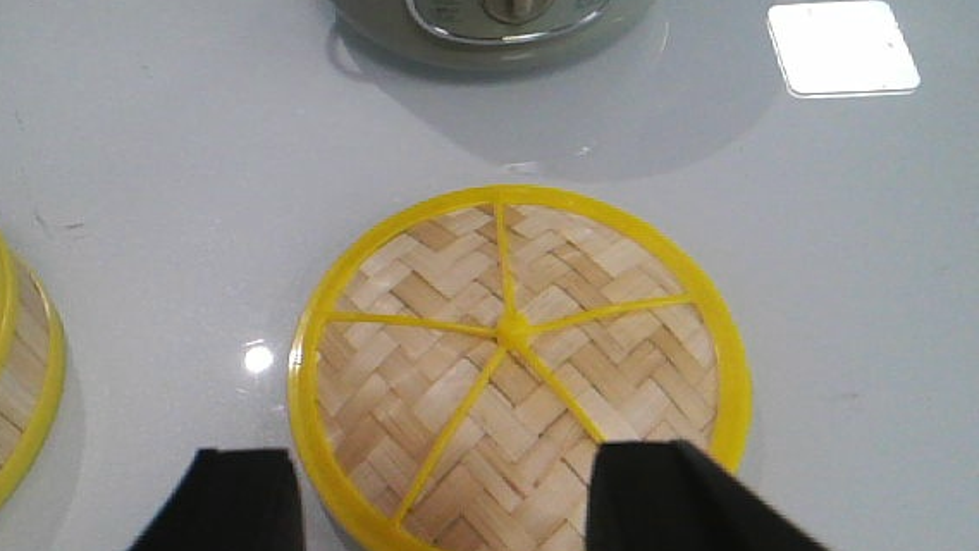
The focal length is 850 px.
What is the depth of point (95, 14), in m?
0.611
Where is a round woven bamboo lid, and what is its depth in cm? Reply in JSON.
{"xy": [503, 331], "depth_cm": 39.3}
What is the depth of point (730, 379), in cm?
39.7
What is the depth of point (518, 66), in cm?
52.5
